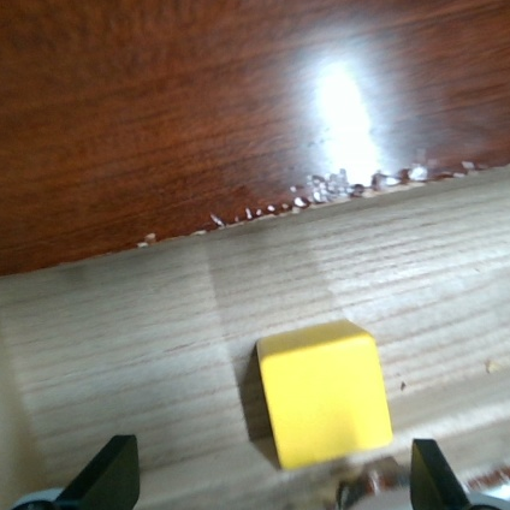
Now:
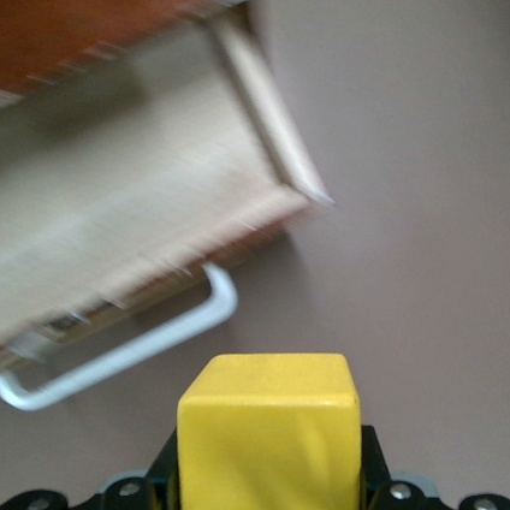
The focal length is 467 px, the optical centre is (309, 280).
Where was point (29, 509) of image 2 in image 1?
on the gripper
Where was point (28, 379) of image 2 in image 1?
hidden
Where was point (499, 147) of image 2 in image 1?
out of view
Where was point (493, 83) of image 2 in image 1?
out of view
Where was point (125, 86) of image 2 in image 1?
hidden
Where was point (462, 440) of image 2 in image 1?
out of view
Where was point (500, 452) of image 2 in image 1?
out of view
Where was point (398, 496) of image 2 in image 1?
on the gripper
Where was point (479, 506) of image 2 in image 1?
on the gripper
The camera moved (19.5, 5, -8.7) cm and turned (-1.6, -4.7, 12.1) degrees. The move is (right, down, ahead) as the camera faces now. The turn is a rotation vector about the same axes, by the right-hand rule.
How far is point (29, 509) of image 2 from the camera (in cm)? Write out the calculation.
Same point in image 1: it moves with the camera, so can't triangulate
Estimated depth ≈ 10.6 cm
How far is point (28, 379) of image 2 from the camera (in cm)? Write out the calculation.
Same point in image 1: hidden, so can't triangulate
Estimated depth ≈ 43.5 cm
